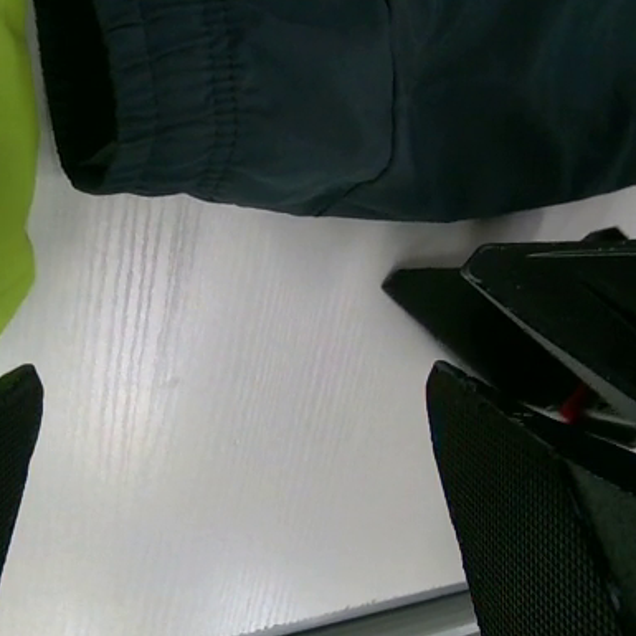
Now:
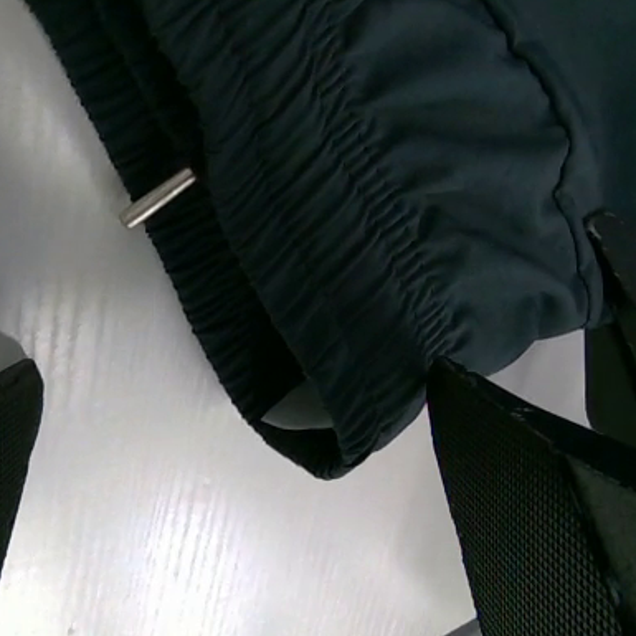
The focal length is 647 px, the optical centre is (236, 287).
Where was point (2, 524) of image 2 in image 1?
on the gripper
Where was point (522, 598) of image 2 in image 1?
on the gripper
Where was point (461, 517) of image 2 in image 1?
on the gripper
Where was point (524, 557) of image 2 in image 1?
on the gripper
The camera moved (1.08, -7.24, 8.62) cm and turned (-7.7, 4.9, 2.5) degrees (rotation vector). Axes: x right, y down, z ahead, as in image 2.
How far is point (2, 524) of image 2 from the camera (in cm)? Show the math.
Match in image 1: it moves with the camera, so can't triangulate
Estimated depth: about 12.7 cm
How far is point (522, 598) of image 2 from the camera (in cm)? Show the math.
Match in image 1: it moves with the camera, so can't triangulate
Estimated depth: about 10.1 cm
